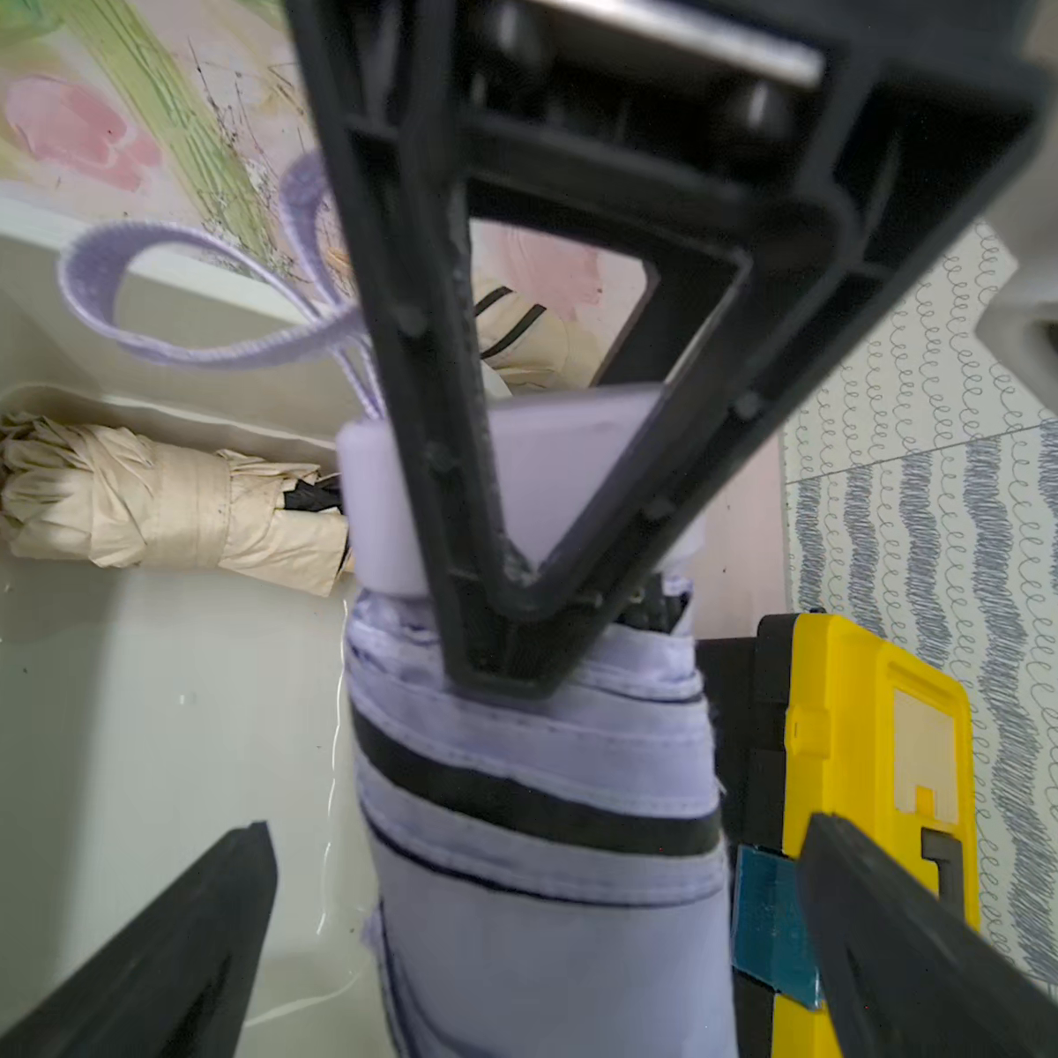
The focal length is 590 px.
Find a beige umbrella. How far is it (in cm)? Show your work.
Position in the image: (170, 514)
Edges: (164, 568), (180, 445)
Size in the image = sqrt((180 - 164)^2 + (568 - 445)^2) = 124 px
Real size: about 5.3 cm
Depth = focal length * real size / size in the image = 590 * 5.3 / 124 = 25.2 cm
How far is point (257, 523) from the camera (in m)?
0.28
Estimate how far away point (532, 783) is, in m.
0.09
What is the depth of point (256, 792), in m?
0.32
